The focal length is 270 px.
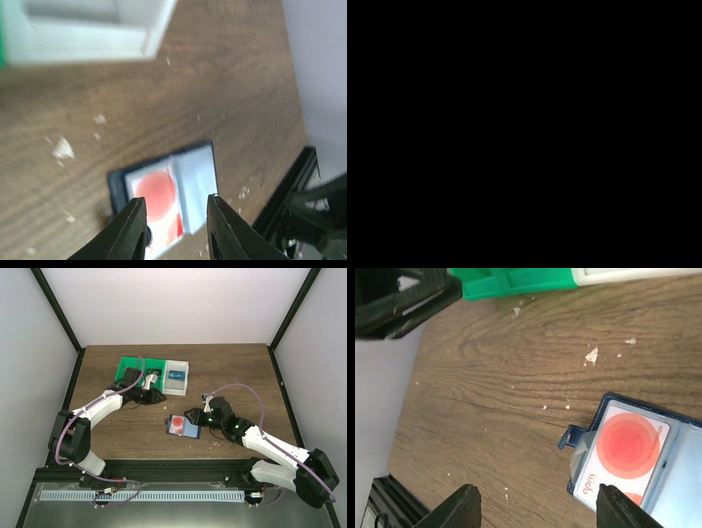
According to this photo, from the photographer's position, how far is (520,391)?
1.155 ft

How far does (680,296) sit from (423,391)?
49.2 cm

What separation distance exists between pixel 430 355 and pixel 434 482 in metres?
0.27

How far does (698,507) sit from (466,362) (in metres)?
0.39

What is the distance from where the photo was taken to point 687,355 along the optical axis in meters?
0.21

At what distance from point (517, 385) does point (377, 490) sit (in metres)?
0.49

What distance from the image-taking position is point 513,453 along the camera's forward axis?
334 millimetres

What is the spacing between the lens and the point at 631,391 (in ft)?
0.80

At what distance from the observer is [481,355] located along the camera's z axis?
0.44 metres

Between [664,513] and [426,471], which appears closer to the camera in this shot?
[664,513]

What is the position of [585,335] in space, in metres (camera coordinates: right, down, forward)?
(0.062, -0.068, 0.295)

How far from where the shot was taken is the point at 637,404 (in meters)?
0.23

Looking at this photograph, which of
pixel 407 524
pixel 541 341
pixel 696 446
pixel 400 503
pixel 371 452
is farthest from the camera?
pixel 371 452

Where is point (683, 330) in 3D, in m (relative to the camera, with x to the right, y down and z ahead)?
(0.128, -0.056, 0.222)

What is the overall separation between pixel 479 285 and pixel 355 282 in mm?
246

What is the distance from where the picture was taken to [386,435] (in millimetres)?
679

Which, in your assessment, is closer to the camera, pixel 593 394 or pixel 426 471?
pixel 593 394

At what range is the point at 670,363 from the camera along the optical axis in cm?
22.4

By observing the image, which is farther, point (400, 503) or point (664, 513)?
point (400, 503)

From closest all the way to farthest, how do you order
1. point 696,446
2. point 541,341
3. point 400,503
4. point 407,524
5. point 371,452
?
point 696,446, point 541,341, point 407,524, point 400,503, point 371,452

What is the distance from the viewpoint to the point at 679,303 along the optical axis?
23.0cm

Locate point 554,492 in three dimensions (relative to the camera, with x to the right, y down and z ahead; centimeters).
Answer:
(2.7, 9.7, 27.8)

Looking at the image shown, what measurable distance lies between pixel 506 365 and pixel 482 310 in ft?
0.46
